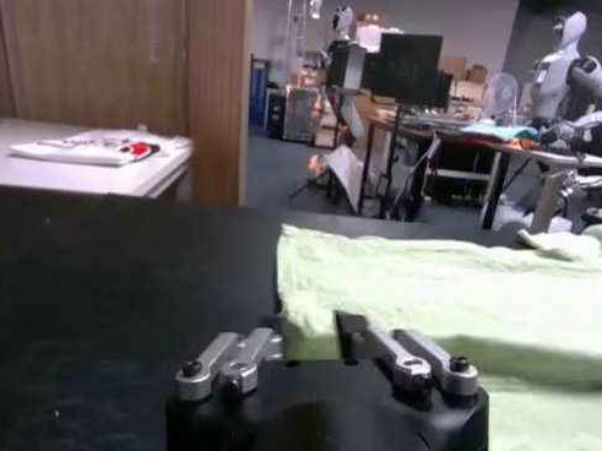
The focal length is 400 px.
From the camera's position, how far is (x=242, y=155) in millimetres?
970

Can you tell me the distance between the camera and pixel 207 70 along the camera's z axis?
1098mm

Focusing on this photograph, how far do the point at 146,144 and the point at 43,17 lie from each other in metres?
0.629

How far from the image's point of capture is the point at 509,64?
6.729 metres

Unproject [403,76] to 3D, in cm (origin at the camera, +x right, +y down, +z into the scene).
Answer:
(53.1, -76.7, 208.2)

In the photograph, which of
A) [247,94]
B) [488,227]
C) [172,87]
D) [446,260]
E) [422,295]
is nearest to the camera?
[422,295]

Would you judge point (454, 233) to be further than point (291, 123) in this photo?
No

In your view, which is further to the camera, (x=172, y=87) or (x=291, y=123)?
(x=291, y=123)

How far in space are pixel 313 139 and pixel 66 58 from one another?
526.7cm

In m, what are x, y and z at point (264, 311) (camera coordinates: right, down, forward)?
(-0.029, 0.069, 0.320)

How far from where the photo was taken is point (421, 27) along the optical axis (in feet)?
21.527

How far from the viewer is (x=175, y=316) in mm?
299

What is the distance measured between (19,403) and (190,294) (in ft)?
0.461

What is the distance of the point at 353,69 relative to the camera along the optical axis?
9.339ft

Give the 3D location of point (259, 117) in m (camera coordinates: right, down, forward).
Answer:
(-0.739, -1.909, 7.109)

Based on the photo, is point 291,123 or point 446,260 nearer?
point 446,260

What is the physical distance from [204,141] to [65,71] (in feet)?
1.518

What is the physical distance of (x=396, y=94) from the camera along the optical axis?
6.949 ft

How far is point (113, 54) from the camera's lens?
1.188 m

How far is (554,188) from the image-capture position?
5.262 ft

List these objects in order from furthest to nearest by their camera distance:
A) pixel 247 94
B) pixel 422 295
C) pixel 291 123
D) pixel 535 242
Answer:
pixel 291 123, pixel 247 94, pixel 535 242, pixel 422 295

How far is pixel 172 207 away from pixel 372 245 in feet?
0.850

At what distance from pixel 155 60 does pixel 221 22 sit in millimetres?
374
